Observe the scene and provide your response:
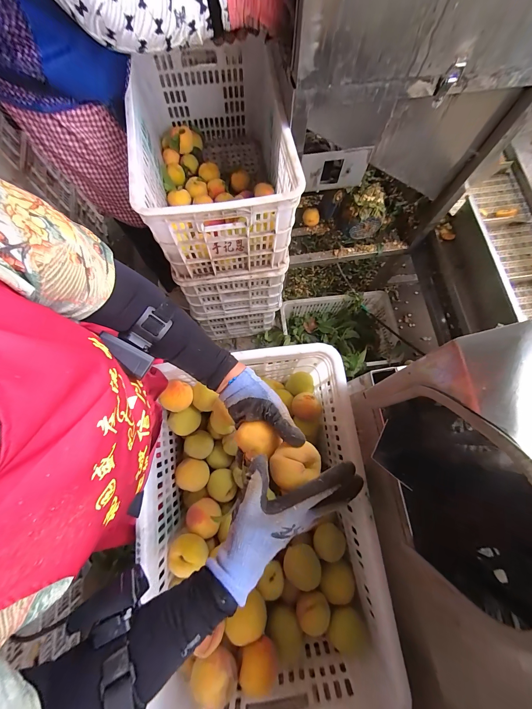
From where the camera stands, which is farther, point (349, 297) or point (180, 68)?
point (349, 297)

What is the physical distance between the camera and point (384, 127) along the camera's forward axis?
2.144ft

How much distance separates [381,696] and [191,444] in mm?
459

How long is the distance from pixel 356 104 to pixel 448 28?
16.8cm

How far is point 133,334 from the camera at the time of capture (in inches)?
13.52

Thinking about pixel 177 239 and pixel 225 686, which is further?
pixel 177 239

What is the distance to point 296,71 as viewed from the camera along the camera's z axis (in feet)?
1.640

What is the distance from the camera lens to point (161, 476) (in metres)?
0.470

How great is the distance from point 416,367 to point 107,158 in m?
0.863

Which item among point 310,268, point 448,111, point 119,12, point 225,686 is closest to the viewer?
point 225,686

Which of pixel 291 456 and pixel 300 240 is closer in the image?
pixel 291 456

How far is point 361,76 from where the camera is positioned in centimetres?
50.7

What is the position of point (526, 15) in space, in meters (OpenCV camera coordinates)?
(0.458, -0.596, 0.473)

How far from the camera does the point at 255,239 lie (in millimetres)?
677

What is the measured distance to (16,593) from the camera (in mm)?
182

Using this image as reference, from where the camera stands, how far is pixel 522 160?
3.696ft

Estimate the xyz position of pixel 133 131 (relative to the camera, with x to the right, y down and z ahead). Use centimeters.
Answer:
(-28.3, -47.6, 57.5)

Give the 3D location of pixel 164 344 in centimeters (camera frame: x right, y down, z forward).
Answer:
(-13.7, -1.3, 36.3)

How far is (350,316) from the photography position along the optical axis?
4.787 feet

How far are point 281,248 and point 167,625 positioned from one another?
74.1 cm

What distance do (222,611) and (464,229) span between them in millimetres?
1338

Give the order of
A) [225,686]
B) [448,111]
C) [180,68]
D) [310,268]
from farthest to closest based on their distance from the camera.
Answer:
[310,268] > [180,68] > [448,111] > [225,686]

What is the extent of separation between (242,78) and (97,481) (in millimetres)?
1024
